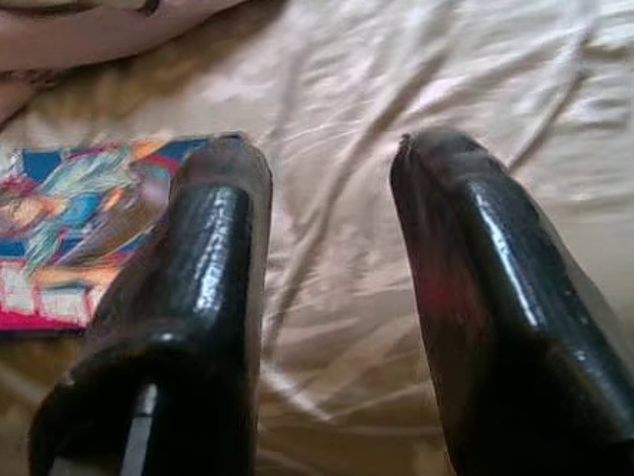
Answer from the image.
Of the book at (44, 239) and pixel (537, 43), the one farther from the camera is pixel (537, 43).
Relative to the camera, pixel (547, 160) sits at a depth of 16.6 inches.
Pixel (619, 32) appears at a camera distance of 19.2 inches.
